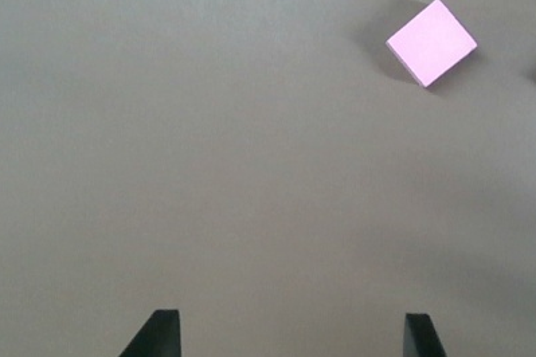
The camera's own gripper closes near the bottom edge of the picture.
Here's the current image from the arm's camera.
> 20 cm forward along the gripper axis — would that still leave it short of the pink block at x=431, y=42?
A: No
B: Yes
B: Yes
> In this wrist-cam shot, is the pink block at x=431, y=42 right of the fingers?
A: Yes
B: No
A: Yes
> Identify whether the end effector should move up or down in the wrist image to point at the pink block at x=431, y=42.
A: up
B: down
A: up
